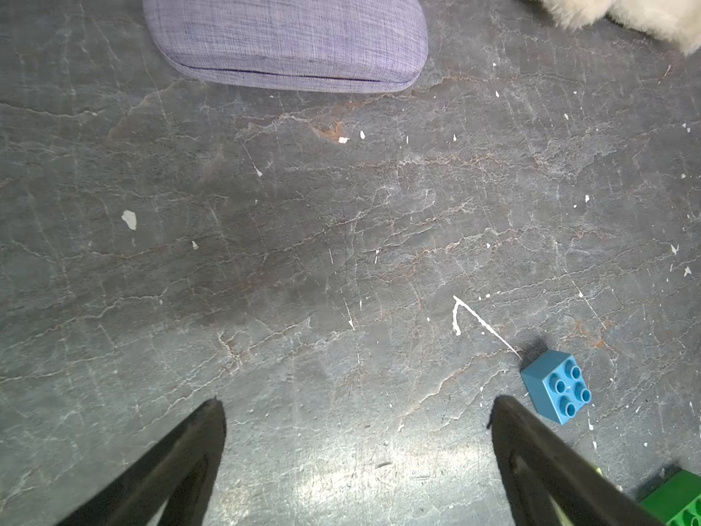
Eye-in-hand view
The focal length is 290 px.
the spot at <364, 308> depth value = 186 mm
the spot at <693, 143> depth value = 288 mm
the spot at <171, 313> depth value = 160 mm
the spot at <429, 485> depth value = 188 mm
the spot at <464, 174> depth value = 213 mm
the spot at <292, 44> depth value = 151 mm
